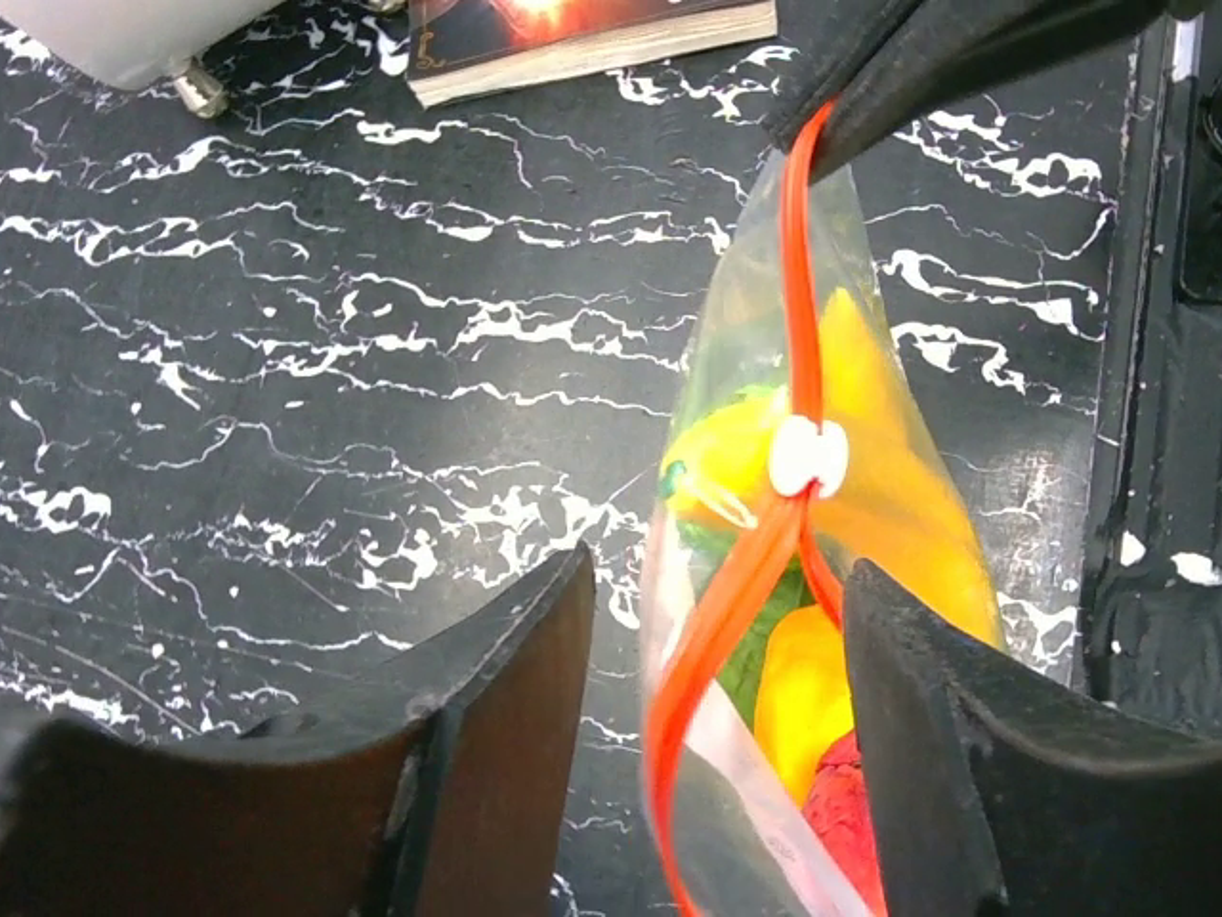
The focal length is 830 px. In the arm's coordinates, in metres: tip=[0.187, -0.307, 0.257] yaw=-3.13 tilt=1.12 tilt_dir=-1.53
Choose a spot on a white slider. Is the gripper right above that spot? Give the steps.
White slider: at (808, 459)
Going straight down, the gripper lands at: (715, 573)
Gap right in the image ≈ 0.018 m
Gap up in the image ≈ 0.021 m
Image right, in the arm's axes = (cos(yaw), sin(yaw)) = (cos(-3.13), sin(-3.13)) = (-1.000, -0.012)
Image up, in the arm's axes = (-sin(yaw), cos(yaw)) = (0.012, -1.000)
Move = gap right × image right + gap up × image up = 0.018 × (-1.000, -0.012) + 0.021 × (0.012, -1.000) = (-0.018, -0.021) m
Target = tip + move = (0.187, -0.307) + (-0.018, -0.021) = (0.169, -0.328) m
Distance to move = √((-0.018)² + (-0.021)²) = 0.028 m
Lined up (within 0.02 m)? 0.028 ≥ 0.02, so no
